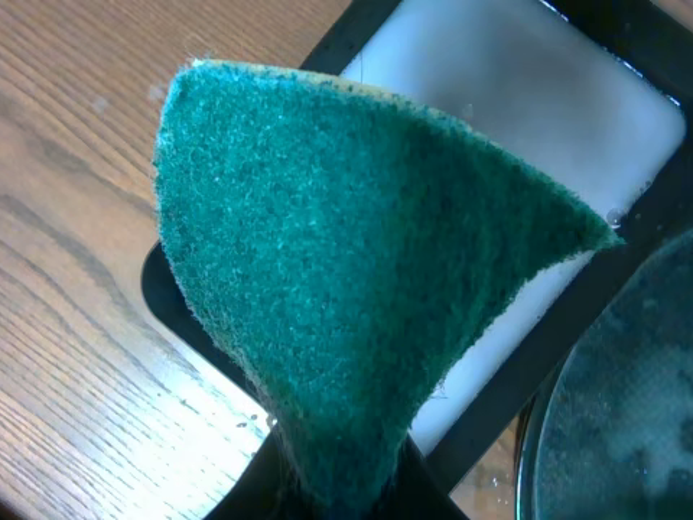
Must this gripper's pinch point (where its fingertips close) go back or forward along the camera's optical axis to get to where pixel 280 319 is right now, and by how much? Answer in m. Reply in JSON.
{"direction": "back", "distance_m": 0.031}

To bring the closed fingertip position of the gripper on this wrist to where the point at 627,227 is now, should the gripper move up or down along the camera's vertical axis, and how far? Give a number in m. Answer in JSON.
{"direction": "up", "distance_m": 0.051}

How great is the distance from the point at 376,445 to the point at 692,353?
27.0 centimetres

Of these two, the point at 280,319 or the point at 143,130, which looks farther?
the point at 143,130

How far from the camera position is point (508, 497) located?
0.26 meters

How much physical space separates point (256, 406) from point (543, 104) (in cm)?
23.4

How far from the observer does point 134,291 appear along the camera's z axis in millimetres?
268

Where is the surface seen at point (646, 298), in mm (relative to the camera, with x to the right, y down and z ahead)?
(165, 21, 259)

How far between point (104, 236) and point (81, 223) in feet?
0.05

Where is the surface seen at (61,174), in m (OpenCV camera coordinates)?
(-0.167, -0.050, 0.270)

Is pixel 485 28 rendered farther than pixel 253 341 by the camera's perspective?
Yes

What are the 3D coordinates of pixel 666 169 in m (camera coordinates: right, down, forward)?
(0.173, -0.049, 0.255)

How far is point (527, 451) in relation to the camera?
0.844 feet

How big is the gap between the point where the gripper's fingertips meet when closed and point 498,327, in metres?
0.19

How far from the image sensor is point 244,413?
26.6 centimetres

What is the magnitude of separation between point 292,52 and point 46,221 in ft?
0.57

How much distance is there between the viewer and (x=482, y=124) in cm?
26.2

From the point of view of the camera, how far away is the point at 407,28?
0.865ft

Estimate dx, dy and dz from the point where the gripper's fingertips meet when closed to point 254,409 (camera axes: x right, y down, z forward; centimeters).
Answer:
(-5.0, 5.1, 17.1)

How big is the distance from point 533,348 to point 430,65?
16.4 centimetres

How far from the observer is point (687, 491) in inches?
10.15

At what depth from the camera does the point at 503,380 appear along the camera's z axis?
24.9 centimetres

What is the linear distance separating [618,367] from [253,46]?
273 mm

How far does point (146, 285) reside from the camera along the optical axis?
0.743 ft

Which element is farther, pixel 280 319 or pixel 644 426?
pixel 644 426
